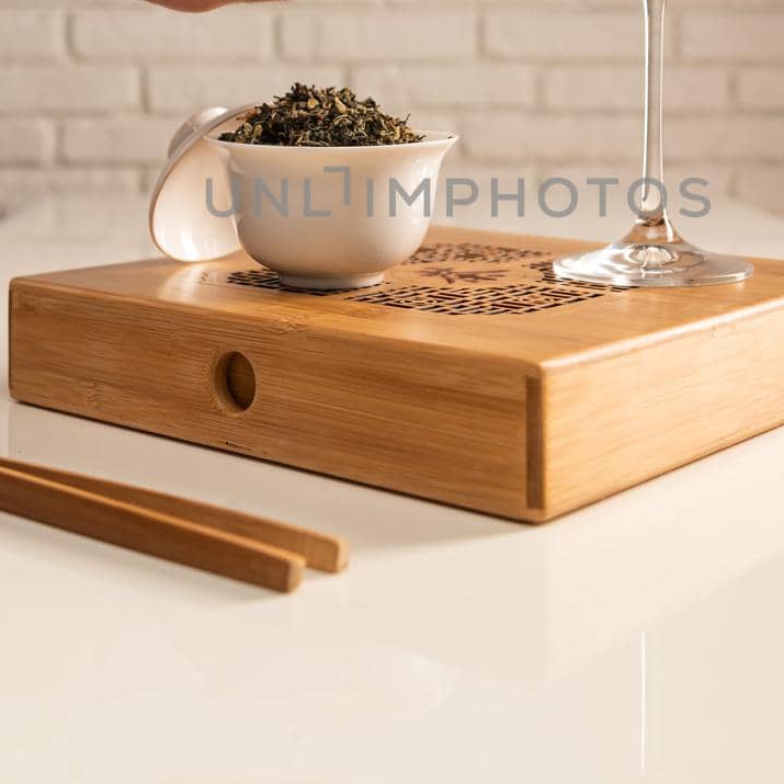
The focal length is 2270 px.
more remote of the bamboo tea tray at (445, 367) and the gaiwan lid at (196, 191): The gaiwan lid
